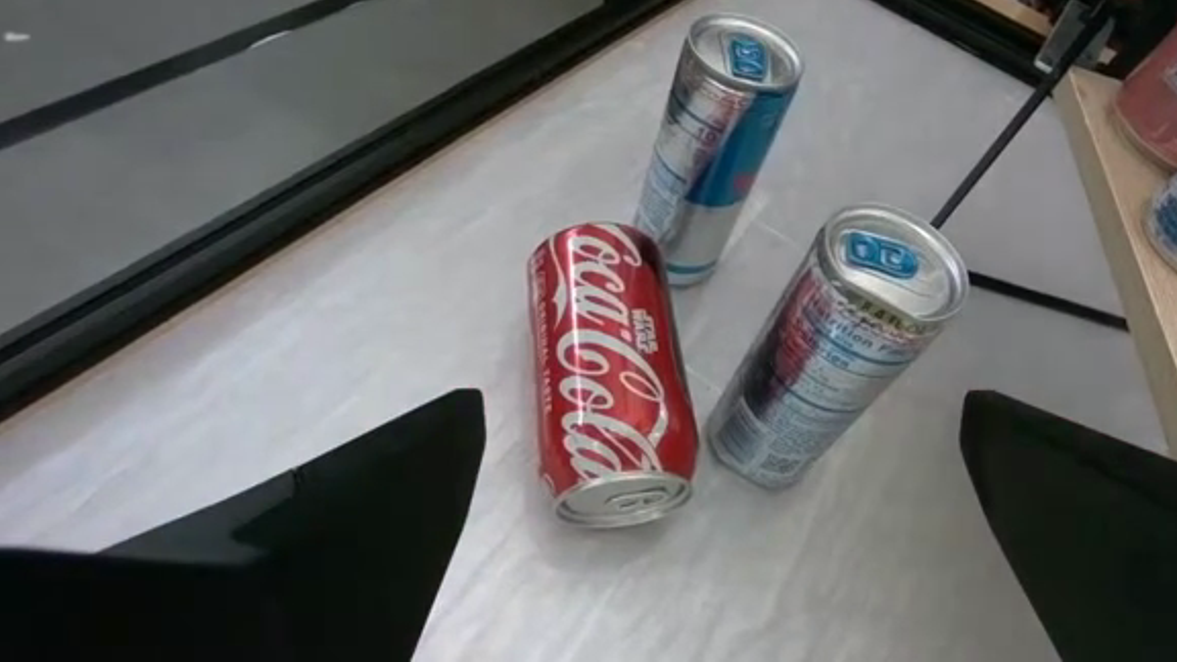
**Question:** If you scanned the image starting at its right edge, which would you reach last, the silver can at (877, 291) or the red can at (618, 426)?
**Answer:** the red can

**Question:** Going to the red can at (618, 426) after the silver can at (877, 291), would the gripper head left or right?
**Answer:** left

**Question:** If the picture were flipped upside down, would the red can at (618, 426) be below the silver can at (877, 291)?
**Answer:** no

